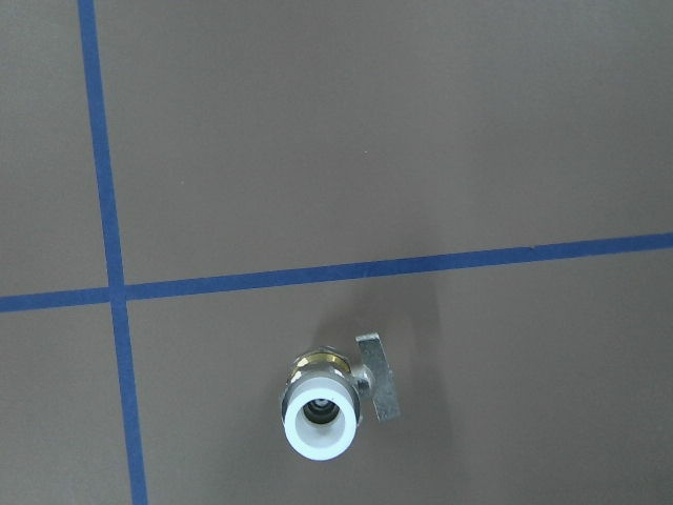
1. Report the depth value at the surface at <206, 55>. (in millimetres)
311
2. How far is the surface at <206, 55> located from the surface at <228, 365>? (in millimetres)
200
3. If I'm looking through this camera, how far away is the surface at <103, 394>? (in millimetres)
318
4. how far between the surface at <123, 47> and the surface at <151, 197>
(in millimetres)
96
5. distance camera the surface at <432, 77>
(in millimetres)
314
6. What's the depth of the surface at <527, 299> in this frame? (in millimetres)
321
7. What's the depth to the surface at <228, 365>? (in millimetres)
320
